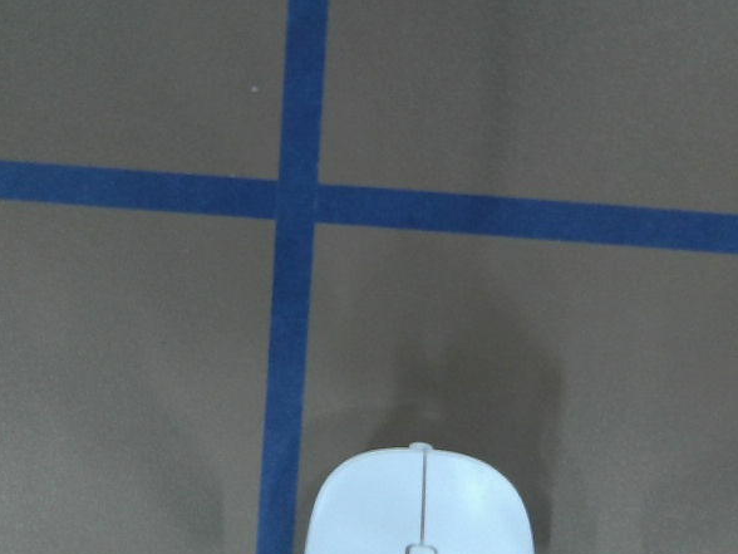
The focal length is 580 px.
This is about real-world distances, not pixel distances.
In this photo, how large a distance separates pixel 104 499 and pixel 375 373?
3.23 inches

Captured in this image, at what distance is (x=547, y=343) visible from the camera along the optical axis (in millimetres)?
148

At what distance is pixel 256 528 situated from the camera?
6.21 inches

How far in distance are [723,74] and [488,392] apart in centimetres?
9.6

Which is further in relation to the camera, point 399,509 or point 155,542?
point 155,542

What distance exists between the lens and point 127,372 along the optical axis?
0.154 m

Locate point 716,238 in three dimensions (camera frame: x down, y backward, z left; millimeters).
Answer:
(-10, -142, -86)

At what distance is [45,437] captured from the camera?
0.158m

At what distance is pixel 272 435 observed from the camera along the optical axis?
155 millimetres

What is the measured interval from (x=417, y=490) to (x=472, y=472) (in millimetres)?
14

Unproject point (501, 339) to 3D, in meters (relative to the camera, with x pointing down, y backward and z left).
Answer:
(0.016, -0.148, -0.034)

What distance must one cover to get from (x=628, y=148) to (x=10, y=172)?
155mm

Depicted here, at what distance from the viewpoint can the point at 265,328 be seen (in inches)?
5.96

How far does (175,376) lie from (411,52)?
4.01 inches

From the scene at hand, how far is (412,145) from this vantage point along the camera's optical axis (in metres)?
0.144

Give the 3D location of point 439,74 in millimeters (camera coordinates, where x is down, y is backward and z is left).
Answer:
(-49, -142, -17)

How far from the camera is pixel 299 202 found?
0.147m

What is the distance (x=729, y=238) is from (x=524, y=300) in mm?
52

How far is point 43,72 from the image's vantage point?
0.147 metres
